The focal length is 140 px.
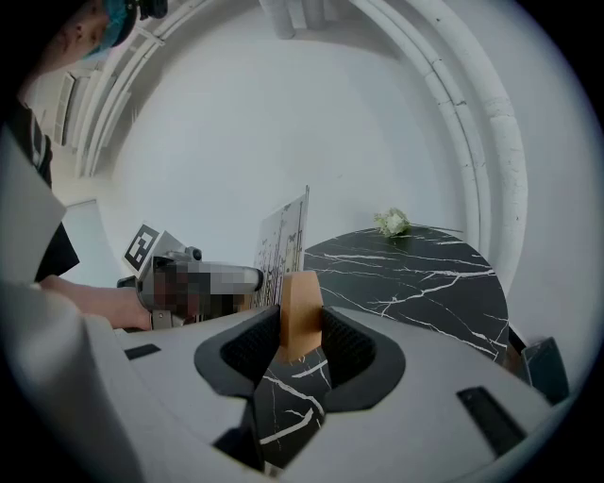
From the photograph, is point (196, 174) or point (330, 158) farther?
point (196, 174)

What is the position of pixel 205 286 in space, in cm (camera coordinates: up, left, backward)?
(-4.4, 9.1, -11.6)

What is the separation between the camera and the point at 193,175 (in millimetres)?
762

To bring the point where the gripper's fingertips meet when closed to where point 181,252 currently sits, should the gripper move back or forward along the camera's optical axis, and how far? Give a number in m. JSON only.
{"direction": "forward", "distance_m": 0.061}

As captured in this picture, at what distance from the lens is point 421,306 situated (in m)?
0.202

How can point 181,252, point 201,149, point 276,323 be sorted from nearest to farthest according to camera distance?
point 276,323
point 181,252
point 201,149

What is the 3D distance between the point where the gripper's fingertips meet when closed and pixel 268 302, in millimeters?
37

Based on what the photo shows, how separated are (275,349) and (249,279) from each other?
68 mm

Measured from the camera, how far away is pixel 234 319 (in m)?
0.080

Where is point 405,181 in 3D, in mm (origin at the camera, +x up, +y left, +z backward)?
(283, -509, -585)

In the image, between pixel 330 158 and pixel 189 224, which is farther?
pixel 189 224

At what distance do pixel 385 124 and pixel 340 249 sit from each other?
64.3cm

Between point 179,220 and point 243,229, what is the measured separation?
584 millimetres

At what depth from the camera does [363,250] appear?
491 millimetres

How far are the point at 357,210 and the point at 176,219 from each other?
1269 millimetres

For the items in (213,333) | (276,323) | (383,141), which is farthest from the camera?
(383,141)

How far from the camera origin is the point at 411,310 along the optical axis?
0.675 feet

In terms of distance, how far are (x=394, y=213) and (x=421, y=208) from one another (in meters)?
0.336

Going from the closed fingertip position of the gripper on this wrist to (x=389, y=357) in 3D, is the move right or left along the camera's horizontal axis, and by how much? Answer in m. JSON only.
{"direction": "right", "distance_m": 0.043}

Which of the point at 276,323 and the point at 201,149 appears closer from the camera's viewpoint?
the point at 276,323

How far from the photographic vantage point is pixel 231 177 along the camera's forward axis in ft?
2.409

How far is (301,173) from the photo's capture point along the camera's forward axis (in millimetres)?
674

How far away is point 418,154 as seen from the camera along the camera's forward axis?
52.4 cm

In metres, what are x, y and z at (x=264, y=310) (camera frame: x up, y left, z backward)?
(-0.054, 0.028, -0.098)

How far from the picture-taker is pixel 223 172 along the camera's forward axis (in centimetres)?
73.0

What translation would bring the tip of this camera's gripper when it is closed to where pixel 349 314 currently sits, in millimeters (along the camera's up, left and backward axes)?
(-1, -41, 15)

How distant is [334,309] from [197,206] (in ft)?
3.474
